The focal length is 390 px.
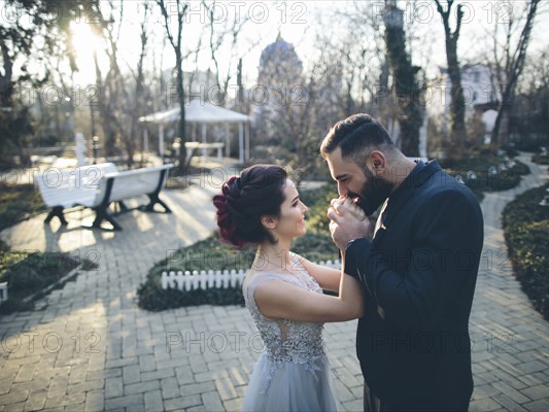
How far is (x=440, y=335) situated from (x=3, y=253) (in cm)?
764

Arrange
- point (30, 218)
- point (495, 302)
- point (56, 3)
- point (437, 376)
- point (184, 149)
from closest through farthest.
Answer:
point (437, 376), point (495, 302), point (56, 3), point (30, 218), point (184, 149)

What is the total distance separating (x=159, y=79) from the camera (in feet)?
72.4

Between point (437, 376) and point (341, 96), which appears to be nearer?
point (437, 376)

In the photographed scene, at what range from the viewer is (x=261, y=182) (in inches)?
85.5

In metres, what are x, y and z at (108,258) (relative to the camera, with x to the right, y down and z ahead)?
(-3.19, 1.00, 7.42)

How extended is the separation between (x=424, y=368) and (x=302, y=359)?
728 mm

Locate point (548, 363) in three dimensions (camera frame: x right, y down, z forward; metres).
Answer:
(2.89, 1.66, 4.17)

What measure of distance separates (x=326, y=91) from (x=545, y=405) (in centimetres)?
1121

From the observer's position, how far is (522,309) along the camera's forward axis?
18.2 ft

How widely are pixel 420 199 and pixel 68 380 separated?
148 inches

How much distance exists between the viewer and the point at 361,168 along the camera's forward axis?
191cm

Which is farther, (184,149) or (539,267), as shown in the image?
(184,149)

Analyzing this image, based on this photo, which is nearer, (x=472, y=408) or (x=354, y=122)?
(x=354, y=122)

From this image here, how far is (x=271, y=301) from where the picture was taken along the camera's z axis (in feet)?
6.89

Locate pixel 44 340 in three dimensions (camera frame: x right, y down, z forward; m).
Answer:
(-2.69, 1.57, 4.51)

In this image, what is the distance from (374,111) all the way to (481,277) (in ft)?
27.4

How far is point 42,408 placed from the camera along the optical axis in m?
3.35

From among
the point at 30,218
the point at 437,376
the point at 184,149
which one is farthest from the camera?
the point at 184,149

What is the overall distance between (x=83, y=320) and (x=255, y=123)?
76.5 ft

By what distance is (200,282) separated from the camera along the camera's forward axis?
5.80 metres

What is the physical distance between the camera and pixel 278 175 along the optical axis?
7.26 ft

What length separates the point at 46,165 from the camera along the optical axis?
21.0 metres
